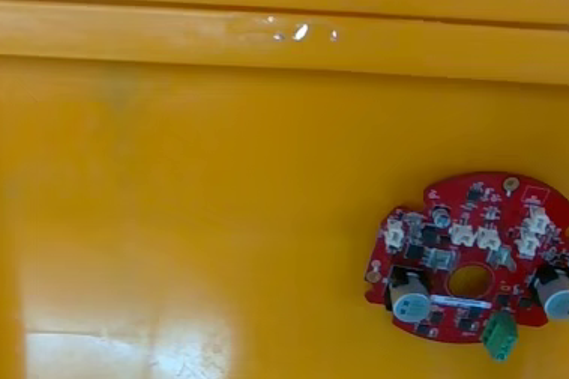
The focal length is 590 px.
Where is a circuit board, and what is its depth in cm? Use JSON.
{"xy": [476, 247], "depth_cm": 24.8}
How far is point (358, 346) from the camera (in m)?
0.28
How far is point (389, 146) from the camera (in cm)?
24.2
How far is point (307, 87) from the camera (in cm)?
23.2
